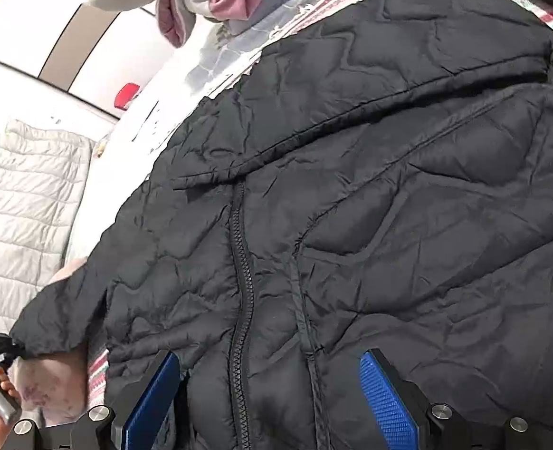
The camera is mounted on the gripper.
Between the surface at 255,237 and the black quilted jacket at pixel 412,226, the one closer to the camera is the black quilted jacket at pixel 412,226.
Between the surface at 188,411 and the surface at 470,64, the one closer to the camera is the surface at 470,64.
Between the surface at 198,292 and the surface at 324,109, the one closer to the camera is the surface at 324,109.
The distance between the camera and the surface at 193,381 comes out to 200 mm.
In this image, the depth of the surface at 221,321 is roughly 211 mm.
The vector from the surface at 198,292 to the black quilted jacket at pixel 412,226 has a length of 180 mm.
